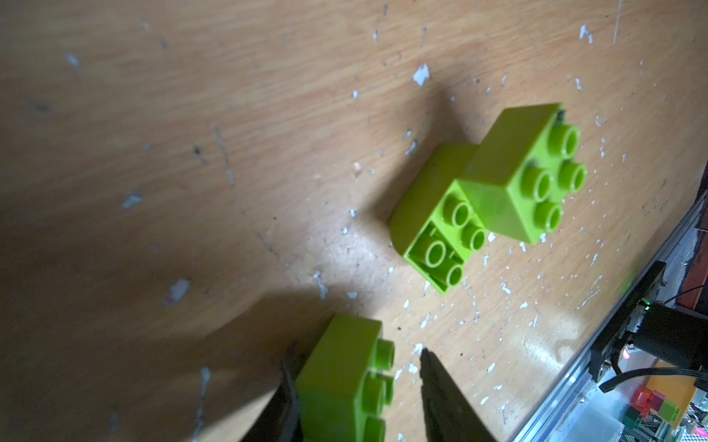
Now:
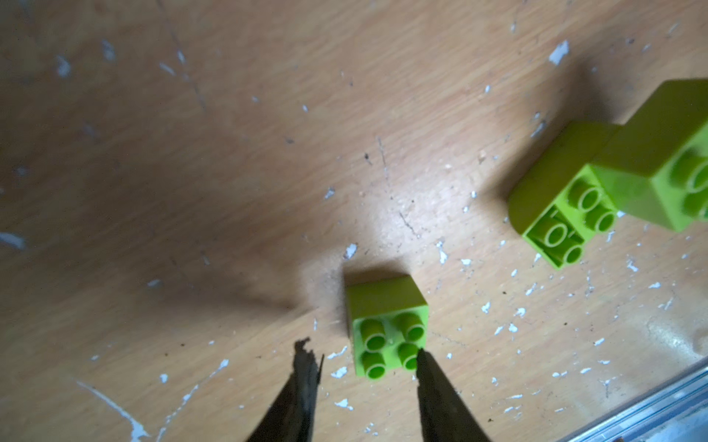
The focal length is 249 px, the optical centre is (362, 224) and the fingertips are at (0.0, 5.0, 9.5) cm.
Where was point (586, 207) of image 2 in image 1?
[460, 224]
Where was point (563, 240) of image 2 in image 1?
[443, 260]
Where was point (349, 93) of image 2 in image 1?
[161, 57]
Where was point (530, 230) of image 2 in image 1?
[410, 249]
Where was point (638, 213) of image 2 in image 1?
[502, 231]
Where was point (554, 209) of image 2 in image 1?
[431, 227]
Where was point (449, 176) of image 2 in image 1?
[321, 189]
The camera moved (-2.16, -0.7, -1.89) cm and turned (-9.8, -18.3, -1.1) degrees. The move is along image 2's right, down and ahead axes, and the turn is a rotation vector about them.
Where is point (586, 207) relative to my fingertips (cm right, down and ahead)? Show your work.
Same point in image 1: (460, 224)
Lens distortion: small
With the camera's turn undone = (460, 224) rotated by (9.8, 18.3, 1.1) degrees = (573, 179)
Disparity in y = 179 - 207 = -28 px
Pixels from centre = 179 - 224 = -45 px
Depth = (focal length * move down - pixels from centre * move ahead) / disparity = (249 * (-0.7) - (-45) * (-1.89)) / (-28) = (-174.3 - 85.05) / (-28) = -259.35 / (-28) = 9.3 cm
Right of the camera = (x - centre x) * depth / focal length = (586 - 362) * 9.3 / 249 = 8.4 cm
Down from the camera = (y - centre y) * depth / focal length = (207 - 224) * 9.3 / 249 = -0.6 cm
Offset = (right, down, depth) - fingertips = (8.4, -0.6, 9.3) - (0.0, 5.0, 9.5) = (8.4, -5.6, -0.2) cm
Between the fingers? no
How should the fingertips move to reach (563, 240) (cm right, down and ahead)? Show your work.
Same point in image 1: (443, 260)
Lens distortion: small
With the camera's turn undone = (443, 260) rotated by (9.8, 18.3, 1.1) degrees = (543, 222)
Disparity in x = 543 - 563 = -20 px
Pixels from centre = 543 - 362 = 181 px
Depth = (focal length * move right - pixels from centre * move ahead) / disparity = (249 * (-2.16) - 181 * (-1.89)) / (-20) = (-537.84 - (-342.09)) / (-20) = -195.75 / (-20) = 9.8 cm
Right of the camera = (x - centre x) * depth / focal length = (563 - 362) * 9.8 / 249 = 7.9 cm
Down from the camera = (y - centre y) * depth / focal length = (240 - 224) * 9.8 / 249 = 0.6 cm
Offset = (right, down, depth) - fingertips = (7.9, 0.6, 9.8) - (0.0, 5.0, 9.5) = (7.9, -4.4, 0.3) cm
Between the fingers? no
